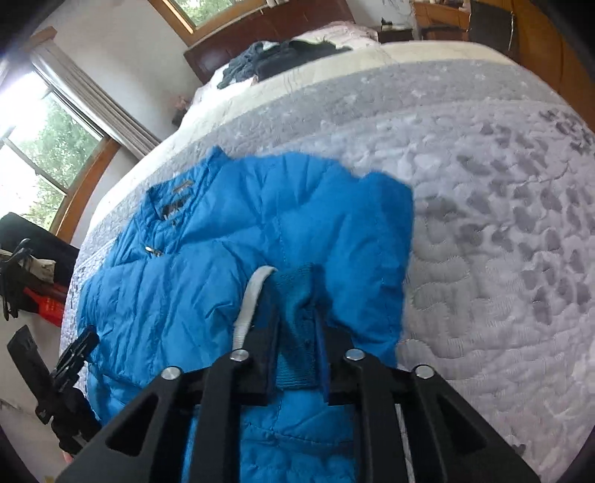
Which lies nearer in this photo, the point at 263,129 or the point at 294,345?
the point at 294,345

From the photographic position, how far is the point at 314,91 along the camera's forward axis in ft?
0.93

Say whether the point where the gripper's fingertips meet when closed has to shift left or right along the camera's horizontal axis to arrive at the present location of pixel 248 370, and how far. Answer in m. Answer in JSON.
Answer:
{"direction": "left", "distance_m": 0.019}

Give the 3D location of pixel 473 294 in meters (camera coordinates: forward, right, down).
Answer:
(0.114, 0.113, 0.027)

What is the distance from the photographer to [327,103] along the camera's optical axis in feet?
0.83

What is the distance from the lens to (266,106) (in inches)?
12.54

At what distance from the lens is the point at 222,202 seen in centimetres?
21.1

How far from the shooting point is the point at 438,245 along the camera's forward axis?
0.445 ft

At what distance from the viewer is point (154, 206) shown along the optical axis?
304 millimetres

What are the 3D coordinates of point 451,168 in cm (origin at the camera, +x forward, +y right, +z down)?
(15.1, 12.9, -7.1)

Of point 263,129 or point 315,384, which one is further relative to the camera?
point 263,129

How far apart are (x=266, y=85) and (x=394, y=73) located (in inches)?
10.94

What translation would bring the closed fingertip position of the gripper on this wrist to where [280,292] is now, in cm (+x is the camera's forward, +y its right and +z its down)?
(0.3, -1.1, -1.3)

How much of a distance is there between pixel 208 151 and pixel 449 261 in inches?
14.43

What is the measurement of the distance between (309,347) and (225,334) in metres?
0.05

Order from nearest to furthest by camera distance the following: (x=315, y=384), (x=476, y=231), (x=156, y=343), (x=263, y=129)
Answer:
1. (x=315, y=384)
2. (x=476, y=231)
3. (x=156, y=343)
4. (x=263, y=129)

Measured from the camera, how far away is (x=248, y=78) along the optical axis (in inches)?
53.61

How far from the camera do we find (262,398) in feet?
0.21

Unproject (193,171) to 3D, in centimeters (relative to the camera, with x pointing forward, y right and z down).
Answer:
(29.4, -15.3, -11.9)

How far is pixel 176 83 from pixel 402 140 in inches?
121.04

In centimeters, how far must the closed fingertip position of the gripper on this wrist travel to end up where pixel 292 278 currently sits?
2.2

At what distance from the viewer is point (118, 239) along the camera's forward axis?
1.071 feet

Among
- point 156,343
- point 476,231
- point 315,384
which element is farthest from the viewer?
point 156,343

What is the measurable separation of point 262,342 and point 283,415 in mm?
52

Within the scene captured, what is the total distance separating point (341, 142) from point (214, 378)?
0.22m

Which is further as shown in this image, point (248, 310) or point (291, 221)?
point (291, 221)

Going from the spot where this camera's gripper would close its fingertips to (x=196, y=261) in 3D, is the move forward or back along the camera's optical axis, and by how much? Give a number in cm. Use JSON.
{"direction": "forward", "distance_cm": 4.8}
